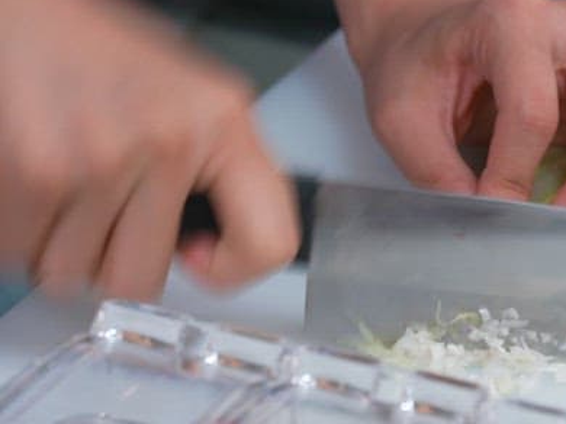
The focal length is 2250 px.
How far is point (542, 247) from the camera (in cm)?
81.1
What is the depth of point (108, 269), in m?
0.728
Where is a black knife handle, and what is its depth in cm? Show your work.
Pixel: (211, 225)
Opposite edges: (180, 218), (312, 211)
Size in pixels = sqrt((312 - 180)^2 + (218 - 211)^2) = 132 px
Physical size: about 4.3 cm
Distance from the camera = focal length * physical size / size in pixels = 2250 * 4.3 / 132 = 73.3 cm
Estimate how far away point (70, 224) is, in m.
0.715
